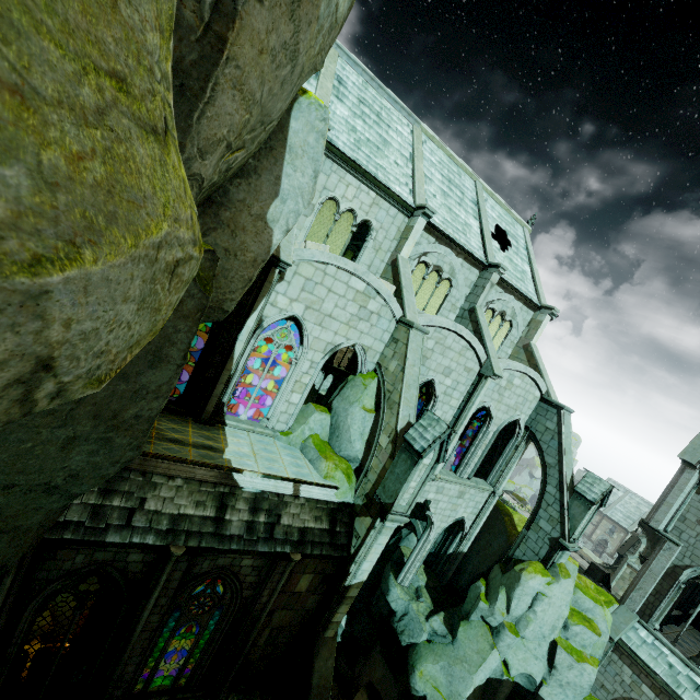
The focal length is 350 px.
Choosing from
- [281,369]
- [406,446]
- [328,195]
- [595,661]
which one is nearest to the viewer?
[406,446]

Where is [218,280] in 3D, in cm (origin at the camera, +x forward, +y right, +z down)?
(739, -278, -147)

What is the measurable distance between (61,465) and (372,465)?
31.4ft

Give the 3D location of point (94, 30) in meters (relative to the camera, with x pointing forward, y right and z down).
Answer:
(0.96, -0.70, -0.88)

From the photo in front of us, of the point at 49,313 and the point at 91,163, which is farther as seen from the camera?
the point at 91,163

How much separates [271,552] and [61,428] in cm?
800

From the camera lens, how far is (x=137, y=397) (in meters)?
5.45

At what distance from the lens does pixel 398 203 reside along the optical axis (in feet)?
53.9

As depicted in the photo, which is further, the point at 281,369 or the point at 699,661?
the point at 281,369

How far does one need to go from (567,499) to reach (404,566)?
9891 millimetres

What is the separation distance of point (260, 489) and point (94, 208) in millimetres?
11439

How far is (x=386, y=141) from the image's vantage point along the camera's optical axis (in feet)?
58.3

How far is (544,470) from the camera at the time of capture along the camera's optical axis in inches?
754

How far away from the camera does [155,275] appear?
132 cm

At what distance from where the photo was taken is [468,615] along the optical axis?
58.7 feet

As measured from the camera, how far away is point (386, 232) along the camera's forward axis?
16.8m

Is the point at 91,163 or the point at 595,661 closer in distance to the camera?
the point at 91,163

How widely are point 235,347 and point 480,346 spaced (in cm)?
1155

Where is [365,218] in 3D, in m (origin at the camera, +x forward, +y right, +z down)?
(16.19, 0.73, -6.10)

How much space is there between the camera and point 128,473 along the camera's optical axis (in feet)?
30.1

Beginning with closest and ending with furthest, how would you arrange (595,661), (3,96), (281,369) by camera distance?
1. (3,96)
2. (595,661)
3. (281,369)

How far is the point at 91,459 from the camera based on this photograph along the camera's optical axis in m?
5.46

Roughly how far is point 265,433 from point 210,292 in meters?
8.85
